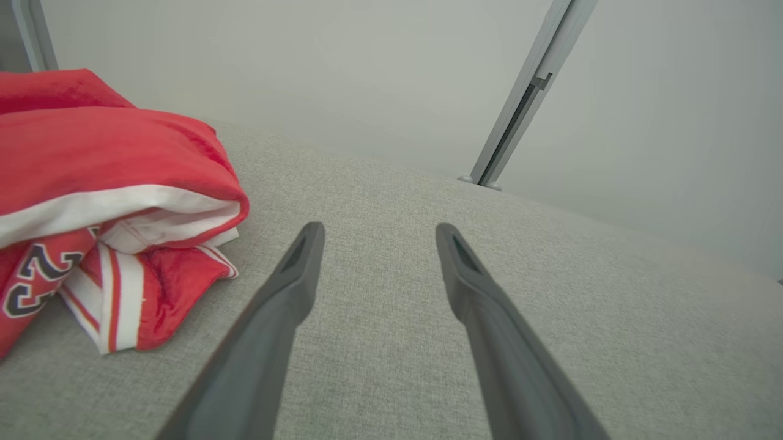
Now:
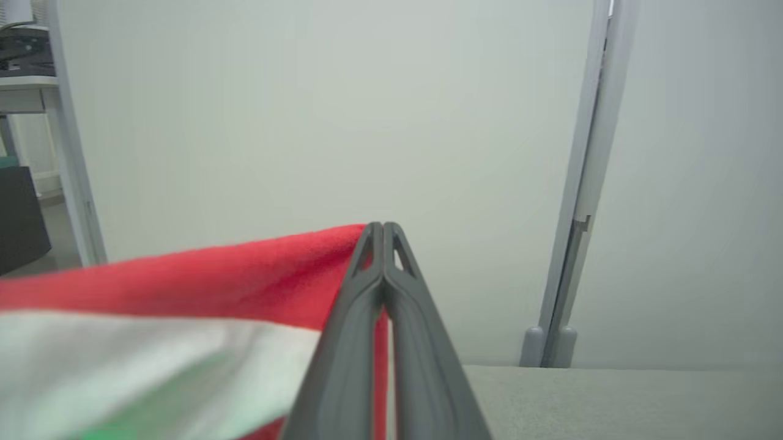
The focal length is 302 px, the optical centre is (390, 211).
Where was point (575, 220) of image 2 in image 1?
[535, 77]
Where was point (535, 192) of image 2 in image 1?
[507, 31]
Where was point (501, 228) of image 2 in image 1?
[463, 65]
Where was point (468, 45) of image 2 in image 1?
out of view
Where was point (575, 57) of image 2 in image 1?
out of view
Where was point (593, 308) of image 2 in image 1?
[522, 172]
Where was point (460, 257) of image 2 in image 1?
[415, 87]
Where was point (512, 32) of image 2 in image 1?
out of view
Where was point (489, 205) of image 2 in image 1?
[458, 34]
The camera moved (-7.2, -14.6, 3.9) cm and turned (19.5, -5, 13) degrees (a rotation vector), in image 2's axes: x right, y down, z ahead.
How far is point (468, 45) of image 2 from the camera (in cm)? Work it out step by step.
Same point in image 1: out of view, so can't triangulate
Depth ≈ 51.7 cm
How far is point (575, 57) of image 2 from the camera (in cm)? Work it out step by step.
Same point in image 1: out of view, so can't triangulate
Depth ≈ 51.7 cm
